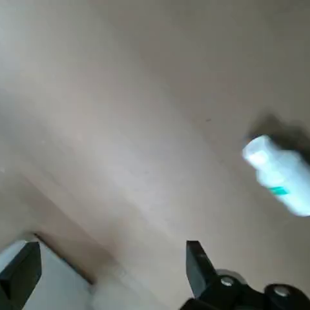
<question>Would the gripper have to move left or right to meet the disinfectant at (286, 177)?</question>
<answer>Right.</answer>
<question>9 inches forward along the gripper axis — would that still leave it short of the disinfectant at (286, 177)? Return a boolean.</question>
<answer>False</answer>
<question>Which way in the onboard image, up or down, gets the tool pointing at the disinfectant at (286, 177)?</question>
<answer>Up.</answer>
